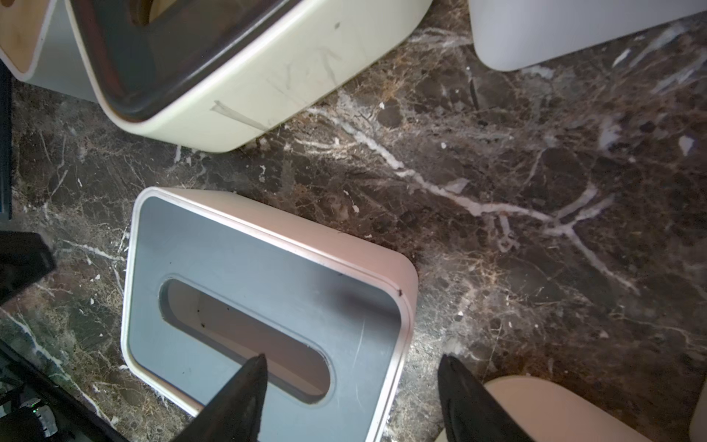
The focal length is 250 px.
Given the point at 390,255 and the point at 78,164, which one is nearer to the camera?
the point at 390,255

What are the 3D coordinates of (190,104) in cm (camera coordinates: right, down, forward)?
(-7.9, -5.7, 12.3)

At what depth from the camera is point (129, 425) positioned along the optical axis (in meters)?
0.28

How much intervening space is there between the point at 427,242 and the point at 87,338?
1.282 feet

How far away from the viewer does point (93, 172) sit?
25.5 centimetres

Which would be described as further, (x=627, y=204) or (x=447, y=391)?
(x=627, y=204)

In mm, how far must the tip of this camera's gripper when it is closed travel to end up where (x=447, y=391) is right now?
35

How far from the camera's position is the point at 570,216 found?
0.14 metres

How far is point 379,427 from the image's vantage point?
0.12 metres

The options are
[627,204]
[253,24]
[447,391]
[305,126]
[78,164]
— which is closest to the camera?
[447,391]

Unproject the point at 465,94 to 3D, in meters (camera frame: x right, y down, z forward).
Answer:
(0.068, -0.073, 0.146)

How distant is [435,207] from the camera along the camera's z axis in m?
0.16

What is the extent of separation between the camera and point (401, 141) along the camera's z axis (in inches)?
6.28

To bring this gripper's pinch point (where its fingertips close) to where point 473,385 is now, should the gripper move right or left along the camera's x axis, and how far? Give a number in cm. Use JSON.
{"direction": "right", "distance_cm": 3.8}

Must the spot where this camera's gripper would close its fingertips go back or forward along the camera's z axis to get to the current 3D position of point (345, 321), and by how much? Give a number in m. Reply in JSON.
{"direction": "forward", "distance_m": 0.023}

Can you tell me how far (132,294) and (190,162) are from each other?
106mm

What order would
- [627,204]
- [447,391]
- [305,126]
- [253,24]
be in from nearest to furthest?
[447,391]
[253,24]
[627,204]
[305,126]

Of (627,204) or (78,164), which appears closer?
(627,204)

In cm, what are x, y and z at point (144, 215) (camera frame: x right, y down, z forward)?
(-12.8, -0.7, 15.3)

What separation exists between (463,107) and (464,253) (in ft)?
0.27

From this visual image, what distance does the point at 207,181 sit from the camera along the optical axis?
0.691 feet

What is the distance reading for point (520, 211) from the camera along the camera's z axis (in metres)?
0.14

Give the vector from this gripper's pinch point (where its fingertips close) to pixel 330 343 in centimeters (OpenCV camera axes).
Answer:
(-1.0, 0.3, 2.7)

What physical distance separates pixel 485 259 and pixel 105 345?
0.39 meters

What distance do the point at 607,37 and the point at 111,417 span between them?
0.52 meters

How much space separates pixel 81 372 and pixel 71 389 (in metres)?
0.04

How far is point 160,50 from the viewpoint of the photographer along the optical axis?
12.6 cm
